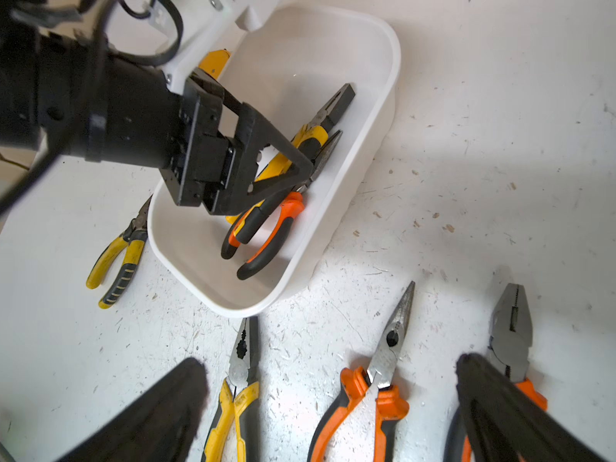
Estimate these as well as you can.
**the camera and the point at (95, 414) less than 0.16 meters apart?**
No

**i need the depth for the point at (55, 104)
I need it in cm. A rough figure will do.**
14 centimeters, roughly.

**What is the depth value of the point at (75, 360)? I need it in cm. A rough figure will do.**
The camera is 33 centimeters from the point at (75, 360).

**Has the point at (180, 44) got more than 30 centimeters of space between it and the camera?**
No

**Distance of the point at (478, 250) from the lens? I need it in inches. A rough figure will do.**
Around 8 inches.

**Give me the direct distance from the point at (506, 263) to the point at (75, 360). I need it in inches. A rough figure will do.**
approx 19 inches

